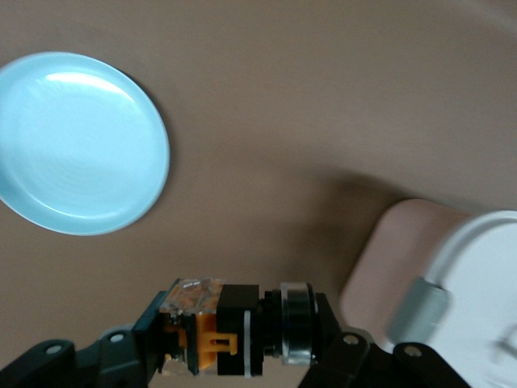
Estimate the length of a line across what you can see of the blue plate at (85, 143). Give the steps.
True size ≈ 18.6 cm
Edges: (84, 56), (84, 234)
Apparent size = 234 - 56 = 178 px
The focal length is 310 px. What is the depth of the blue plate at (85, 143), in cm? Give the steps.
Distance = focal length * true size / apparent size = 310 * 18.6 / 178 = 32.4 cm
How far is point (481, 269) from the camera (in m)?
0.27
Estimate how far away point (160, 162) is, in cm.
33.9
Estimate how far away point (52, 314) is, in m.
0.38
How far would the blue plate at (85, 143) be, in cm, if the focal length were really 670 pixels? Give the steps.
Distance = focal length * true size / apparent size = 670 * 18.6 / 178 = 70.0 cm
